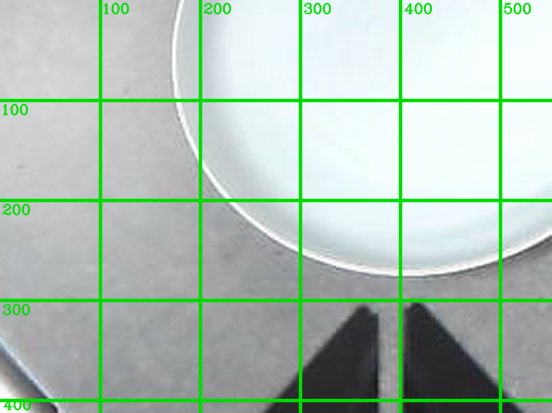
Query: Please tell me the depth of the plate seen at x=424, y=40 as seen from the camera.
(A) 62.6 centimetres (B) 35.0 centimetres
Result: B
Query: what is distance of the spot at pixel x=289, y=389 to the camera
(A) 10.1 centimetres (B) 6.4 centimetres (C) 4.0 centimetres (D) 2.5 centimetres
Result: A
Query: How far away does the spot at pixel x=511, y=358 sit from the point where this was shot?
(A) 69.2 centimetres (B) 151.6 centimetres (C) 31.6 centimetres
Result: C
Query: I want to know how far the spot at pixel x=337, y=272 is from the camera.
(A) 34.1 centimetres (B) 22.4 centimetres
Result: A
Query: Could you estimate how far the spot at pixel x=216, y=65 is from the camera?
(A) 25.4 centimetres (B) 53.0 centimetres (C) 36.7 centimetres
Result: C
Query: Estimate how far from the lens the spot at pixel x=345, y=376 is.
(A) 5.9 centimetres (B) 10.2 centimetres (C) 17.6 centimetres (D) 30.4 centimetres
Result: B
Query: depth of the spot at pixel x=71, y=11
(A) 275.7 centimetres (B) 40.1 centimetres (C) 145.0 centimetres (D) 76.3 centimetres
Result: B
